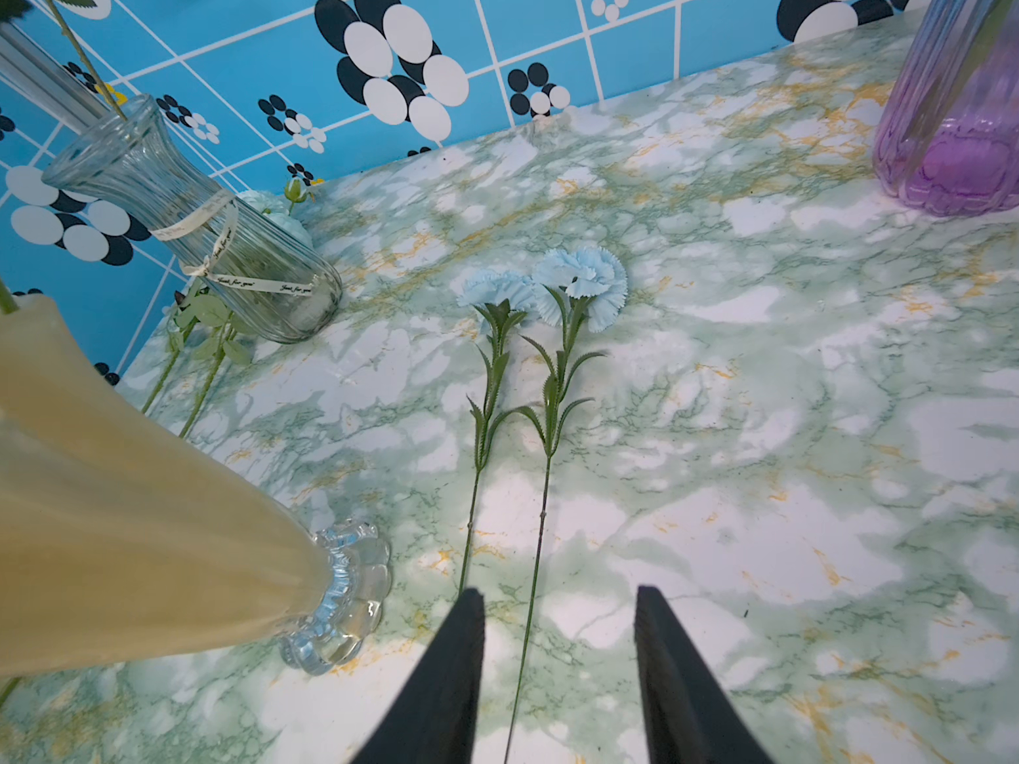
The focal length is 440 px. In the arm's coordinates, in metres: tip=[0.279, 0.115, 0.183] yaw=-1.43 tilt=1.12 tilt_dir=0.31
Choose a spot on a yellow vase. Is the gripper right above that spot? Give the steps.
Yellow vase: at (87, 546)
Spot straight below the gripper: (657, 666)
Gap right in the image: about -0.180 m
Gap up in the image: about 0.027 m
Image right, in the arm's axes = (cos(yaw), sin(yaw)) = (cos(-1.43), sin(-1.43)) = (0.140, -0.990)
Image up, in the arm's axes = (-sin(yaw), cos(yaw)) = (0.990, 0.140)
Move = gap right * image right + gap up * image up = -0.180 * (0.140, -0.990) + 0.027 * (0.990, 0.140) = (0.002, 0.182) m
Goal = tip + move = (0.279, 0.115) + (0.002, 0.182) = (0.281, 0.297) m
Length of the move = sqrt(0.002^2 + 0.182^2) = 0.182 m
Lined up (within 0.02 m)? 0.182 >= 0.02, so no
